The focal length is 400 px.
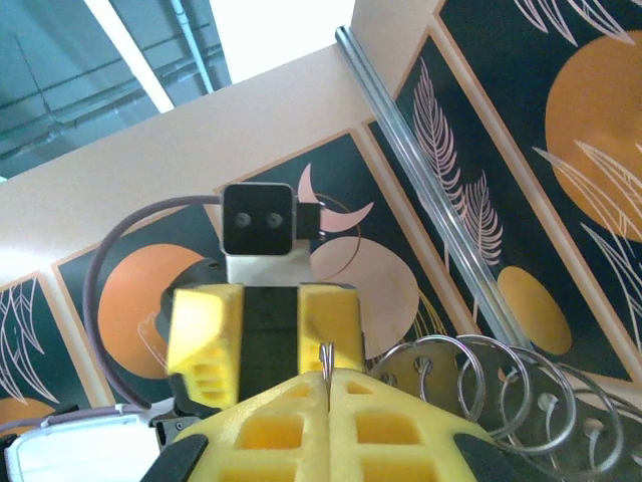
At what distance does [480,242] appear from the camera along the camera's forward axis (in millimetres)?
784

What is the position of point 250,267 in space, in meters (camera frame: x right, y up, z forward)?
(-0.040, -0.013, 0.227)

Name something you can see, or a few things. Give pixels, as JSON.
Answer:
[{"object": "keyring", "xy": [471, 387]}]

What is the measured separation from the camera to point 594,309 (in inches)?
22.57

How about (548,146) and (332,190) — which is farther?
(332,190)

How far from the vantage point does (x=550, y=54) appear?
1.478 ft

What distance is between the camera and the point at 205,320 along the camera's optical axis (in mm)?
140

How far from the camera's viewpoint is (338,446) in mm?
61

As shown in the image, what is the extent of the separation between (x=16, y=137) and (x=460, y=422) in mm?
3516

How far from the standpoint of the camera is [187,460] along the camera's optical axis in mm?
57

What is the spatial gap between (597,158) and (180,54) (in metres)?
3.026

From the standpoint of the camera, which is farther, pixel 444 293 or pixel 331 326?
pixel 444 293

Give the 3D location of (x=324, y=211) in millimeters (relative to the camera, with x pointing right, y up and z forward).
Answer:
(8, 71, 836)

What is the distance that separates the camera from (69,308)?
0.766 metres

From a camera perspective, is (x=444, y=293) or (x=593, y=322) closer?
(x=593, y=322)

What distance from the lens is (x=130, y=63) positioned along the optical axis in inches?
84.87

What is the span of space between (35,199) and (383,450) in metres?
0.940

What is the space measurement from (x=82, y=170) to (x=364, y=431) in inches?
35.49
